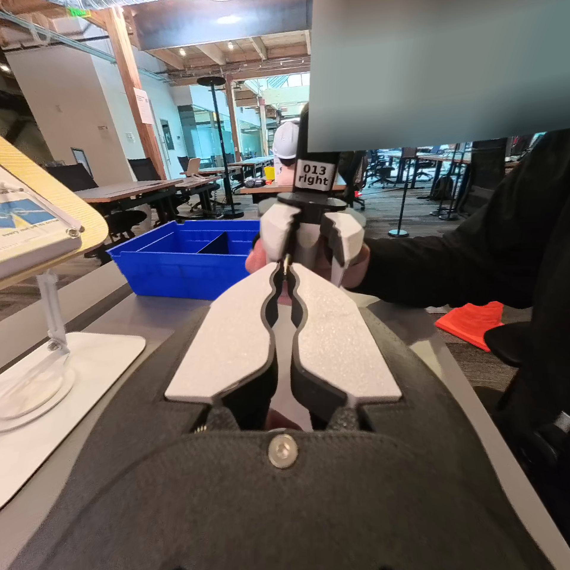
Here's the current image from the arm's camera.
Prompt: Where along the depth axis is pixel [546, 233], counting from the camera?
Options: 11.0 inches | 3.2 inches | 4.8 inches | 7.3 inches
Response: 11.0 inches

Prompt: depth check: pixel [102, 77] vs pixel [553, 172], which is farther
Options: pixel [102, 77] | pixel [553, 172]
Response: pixel [102, 77]

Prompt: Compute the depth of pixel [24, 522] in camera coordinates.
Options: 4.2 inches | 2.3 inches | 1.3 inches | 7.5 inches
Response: 7.5 inches

